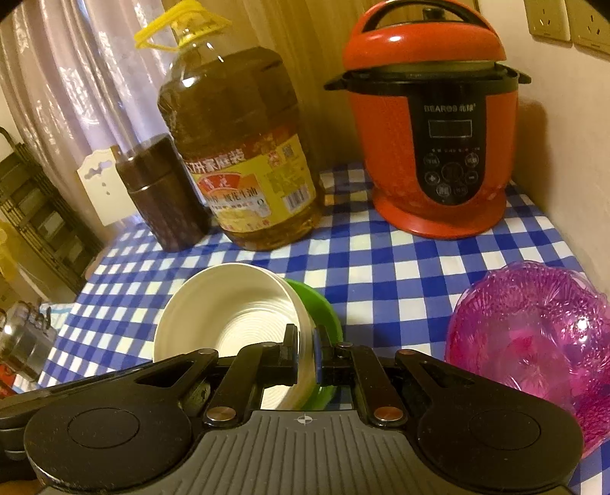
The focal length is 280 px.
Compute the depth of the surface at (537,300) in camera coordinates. Depth: 19.4 centimeters.
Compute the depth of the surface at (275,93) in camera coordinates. Depth: 28.2 centimeters.
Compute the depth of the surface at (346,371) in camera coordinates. Depth: 8.9 centimeters.
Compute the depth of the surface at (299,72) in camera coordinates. Depth: 37.9 centimeters.
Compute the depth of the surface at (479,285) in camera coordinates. Depth: 20.9 centimeters.
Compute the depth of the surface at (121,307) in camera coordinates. Depth: 40.5 centimeters.
